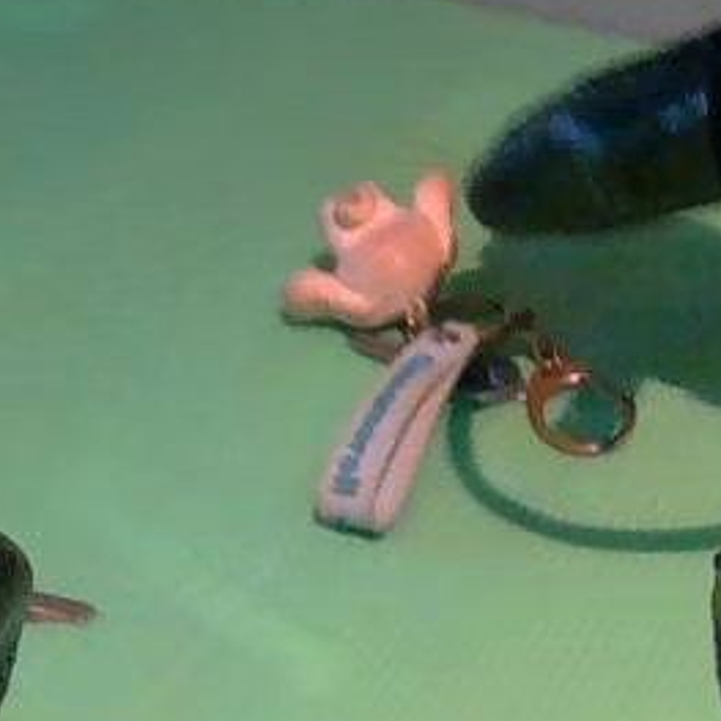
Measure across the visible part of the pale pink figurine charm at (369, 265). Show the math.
Real size ≈ 3.7 cm
Edge pixels: (365, 182), (372, 327)
Apparent size = √((372 − 365)² + (327 − 182)²) = 145 px
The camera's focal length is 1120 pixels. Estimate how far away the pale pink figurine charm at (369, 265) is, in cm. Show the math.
Distance from the camera = focal length × real size / apparent size = 1120 × 3.7 / 145 = 28.6 cm
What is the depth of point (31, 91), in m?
0.364
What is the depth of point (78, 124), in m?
0.349
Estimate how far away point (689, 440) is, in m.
0.245
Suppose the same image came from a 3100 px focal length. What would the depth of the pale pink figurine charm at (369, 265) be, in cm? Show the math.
Distance from the camera = focal length × real size / apparent size = 3100 × 3.7 / 145 = 79.1 cm
